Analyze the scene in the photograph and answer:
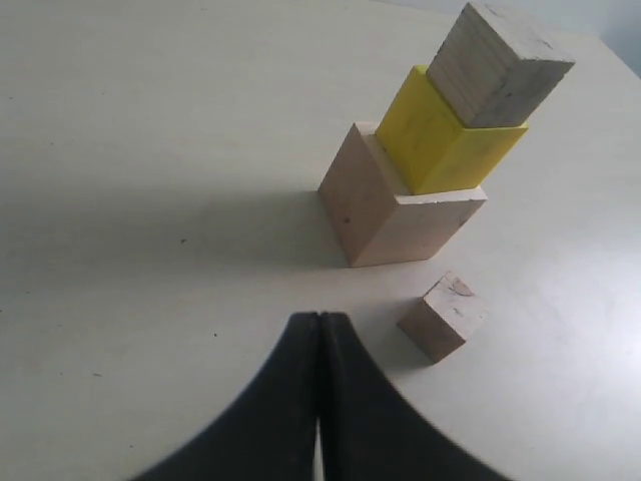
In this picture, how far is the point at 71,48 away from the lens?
413 millimetres

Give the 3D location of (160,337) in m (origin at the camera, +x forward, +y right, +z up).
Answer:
(0.292, -0.093, -0.070)

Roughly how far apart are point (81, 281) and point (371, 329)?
19.0 cm

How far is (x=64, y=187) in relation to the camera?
1.083 ft

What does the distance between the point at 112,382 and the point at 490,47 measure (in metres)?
0.27

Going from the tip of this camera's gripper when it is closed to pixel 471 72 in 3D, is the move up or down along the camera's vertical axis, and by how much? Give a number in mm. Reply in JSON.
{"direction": "up", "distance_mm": 114}

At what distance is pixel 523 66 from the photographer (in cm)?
26.0

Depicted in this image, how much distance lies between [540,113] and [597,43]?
14.71 inches

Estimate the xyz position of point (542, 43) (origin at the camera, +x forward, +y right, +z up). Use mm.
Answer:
(276, 124, 97)

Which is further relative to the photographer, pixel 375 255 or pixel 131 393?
pixel 375 255

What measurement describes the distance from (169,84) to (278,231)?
6.68 inches

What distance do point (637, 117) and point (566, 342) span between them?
0.51m

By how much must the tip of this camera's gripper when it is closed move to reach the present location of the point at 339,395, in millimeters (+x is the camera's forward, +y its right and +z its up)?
(-39, 2, 3)

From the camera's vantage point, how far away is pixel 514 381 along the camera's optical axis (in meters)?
0.36

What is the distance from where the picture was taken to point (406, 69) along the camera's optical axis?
595 millimetres

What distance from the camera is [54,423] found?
248mm

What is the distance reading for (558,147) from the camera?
1.995ft

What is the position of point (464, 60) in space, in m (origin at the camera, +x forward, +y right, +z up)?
(0.283, 0.083, 0.090)

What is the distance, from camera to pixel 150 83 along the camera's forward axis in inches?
16.57

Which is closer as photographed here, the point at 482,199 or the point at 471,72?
the point at 471,72

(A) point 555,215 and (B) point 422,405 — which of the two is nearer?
(B) point 422,405

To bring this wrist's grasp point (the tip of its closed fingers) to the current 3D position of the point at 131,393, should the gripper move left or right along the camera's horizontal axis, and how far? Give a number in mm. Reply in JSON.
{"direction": "left", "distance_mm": 102}

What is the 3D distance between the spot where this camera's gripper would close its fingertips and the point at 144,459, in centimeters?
18.3

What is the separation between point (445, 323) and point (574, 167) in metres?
0.37

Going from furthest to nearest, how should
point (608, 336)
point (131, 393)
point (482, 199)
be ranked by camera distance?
point (608, 336)
point (482, 199)
point (131, 393)

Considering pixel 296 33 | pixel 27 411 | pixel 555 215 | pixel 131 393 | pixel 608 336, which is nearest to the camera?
pixel 27 411

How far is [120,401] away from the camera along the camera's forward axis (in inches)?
10.39
